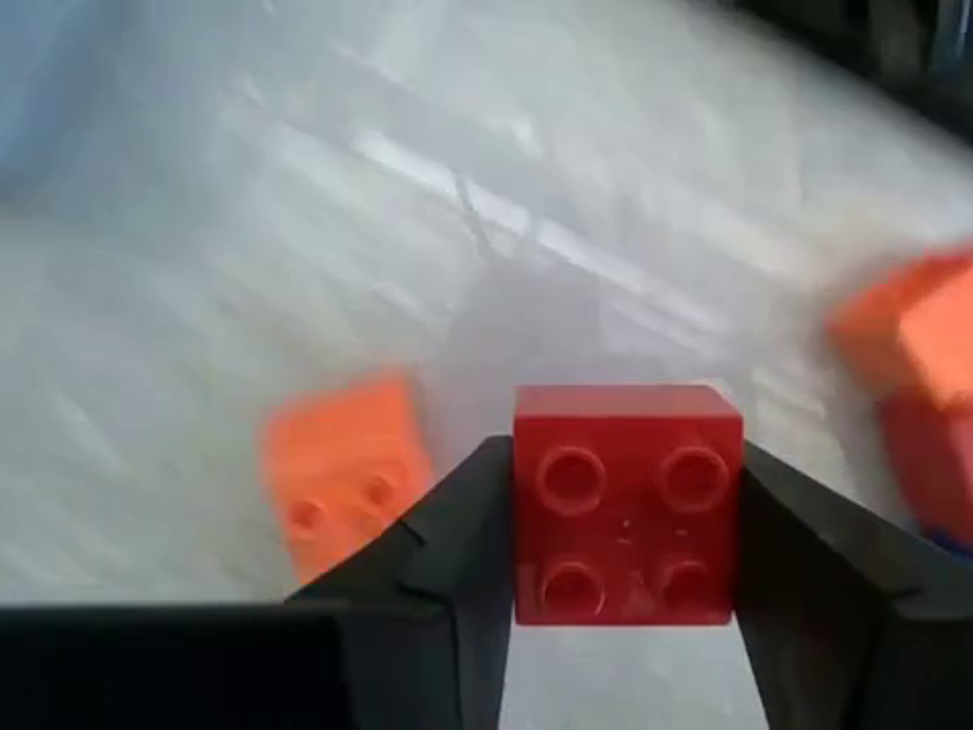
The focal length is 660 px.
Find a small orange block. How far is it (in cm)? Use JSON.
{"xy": [959, 315], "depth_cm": 12.7}
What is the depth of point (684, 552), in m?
0.089
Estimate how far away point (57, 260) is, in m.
0.156
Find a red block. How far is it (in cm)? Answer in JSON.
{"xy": [627, 449], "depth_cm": 8.7}
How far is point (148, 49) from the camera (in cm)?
15.3
